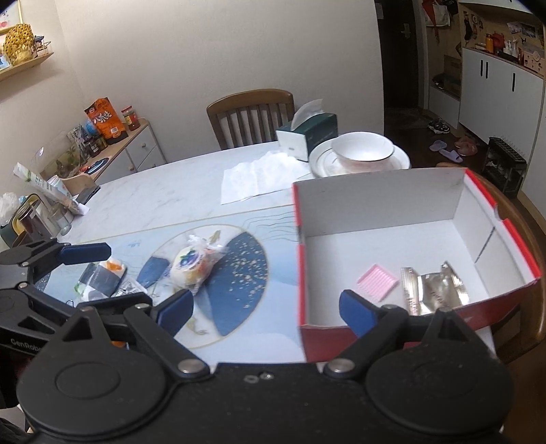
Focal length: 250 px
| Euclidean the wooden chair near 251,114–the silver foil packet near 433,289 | 122.7 cm |
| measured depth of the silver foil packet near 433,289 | 25.5 cm |
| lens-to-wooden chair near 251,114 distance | 123.1 cm |
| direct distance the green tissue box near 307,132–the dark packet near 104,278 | 51.8 cm |
